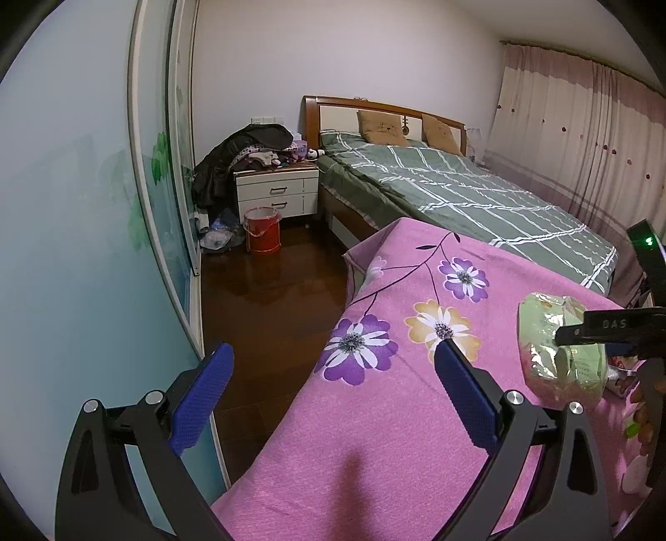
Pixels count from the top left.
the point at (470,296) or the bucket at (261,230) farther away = the bucket at (261,230)
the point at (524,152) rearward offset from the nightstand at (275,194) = 0.51m
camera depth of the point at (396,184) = 1.23m
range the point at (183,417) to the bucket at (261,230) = 1.60m
